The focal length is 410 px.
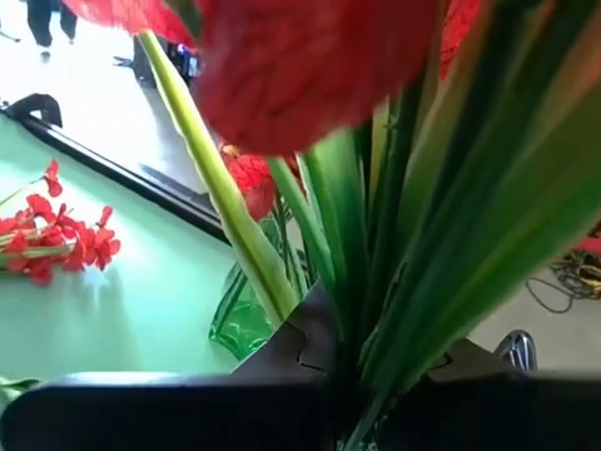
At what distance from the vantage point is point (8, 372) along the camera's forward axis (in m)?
0.287

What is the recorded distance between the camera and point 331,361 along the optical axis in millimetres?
62

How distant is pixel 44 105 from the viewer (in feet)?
2.061

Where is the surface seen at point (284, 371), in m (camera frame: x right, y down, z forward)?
(-0.002, 0.021, 0.059)

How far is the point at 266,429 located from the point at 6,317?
14.60 inches

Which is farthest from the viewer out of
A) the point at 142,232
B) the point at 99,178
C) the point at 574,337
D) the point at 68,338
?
the point at 574,337

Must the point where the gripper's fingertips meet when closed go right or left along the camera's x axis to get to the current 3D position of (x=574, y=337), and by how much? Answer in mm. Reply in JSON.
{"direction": "right", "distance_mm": 1310}

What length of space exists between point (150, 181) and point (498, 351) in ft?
1.457

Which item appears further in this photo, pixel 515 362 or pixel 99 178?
pixel 99 178

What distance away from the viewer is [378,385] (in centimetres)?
7.0

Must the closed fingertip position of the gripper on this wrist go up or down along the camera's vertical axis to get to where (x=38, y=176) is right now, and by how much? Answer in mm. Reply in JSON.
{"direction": "up", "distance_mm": 78}

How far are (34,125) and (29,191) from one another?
0.551 feet

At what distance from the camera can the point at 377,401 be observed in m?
0.071

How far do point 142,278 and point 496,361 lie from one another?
1.232 ft

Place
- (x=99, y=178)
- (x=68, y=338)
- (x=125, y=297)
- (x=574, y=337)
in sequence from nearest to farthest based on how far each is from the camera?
(x=68, y=338) → (x=125, y=297) → (x=99, y=178) → (x=574, y=337)

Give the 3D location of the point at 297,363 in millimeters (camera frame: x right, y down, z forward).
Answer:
(0, 21, 61)

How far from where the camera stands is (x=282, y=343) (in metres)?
0.067

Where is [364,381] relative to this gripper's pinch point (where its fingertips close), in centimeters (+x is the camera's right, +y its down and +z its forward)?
(-0.4, 0.9, -3.7)

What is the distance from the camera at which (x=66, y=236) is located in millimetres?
375

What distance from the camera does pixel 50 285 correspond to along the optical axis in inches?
14.21

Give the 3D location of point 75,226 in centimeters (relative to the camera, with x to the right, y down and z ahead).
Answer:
(-20.2, 0.1, 37.4)

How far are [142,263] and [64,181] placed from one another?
0.185 metres

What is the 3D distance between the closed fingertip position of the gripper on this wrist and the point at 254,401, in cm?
7.7

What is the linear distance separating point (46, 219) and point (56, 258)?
0.187 feet

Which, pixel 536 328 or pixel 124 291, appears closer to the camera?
pixel 124 291

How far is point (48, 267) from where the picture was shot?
36.8 centimetres
